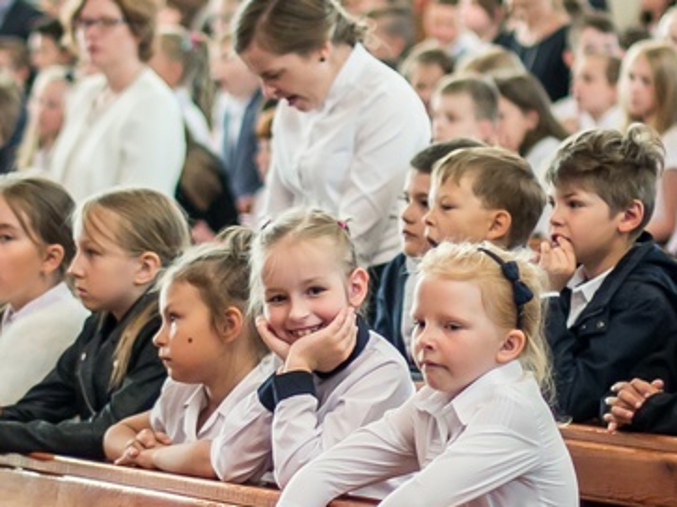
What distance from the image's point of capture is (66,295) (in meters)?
5.93

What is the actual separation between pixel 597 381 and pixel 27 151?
4634 millimetres

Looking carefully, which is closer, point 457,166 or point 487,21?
point 457,166

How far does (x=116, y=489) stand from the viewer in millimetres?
4572

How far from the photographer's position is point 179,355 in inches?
192

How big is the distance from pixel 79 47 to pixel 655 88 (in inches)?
84.3

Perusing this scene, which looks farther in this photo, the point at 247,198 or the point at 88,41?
the point at 247,198

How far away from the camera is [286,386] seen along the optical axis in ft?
14.3

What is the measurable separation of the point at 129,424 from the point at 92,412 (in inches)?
15.0

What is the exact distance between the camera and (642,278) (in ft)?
17.4

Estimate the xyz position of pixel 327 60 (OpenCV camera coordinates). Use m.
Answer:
(-0.03, -0.56, 6.35)

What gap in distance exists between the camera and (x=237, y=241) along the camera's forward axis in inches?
201

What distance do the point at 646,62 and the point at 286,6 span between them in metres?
2.35

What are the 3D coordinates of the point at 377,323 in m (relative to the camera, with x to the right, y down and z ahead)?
(0.11, 0.20, 6.20)

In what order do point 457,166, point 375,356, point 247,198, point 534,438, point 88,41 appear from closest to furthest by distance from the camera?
point 534,438
point 375,356
point 457,166
point 88,41
point 247,198

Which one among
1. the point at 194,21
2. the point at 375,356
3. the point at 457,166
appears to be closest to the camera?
the point at 375,356

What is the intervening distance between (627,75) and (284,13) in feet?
7.78

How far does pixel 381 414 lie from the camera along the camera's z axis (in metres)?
4.52

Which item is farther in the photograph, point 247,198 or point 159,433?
point 247,198

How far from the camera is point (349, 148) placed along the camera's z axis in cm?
641

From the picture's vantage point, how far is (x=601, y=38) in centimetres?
999

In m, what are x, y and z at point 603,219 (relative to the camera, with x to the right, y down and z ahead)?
(0.65, -0.09, 5.35)

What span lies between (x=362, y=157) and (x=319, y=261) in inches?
72.1
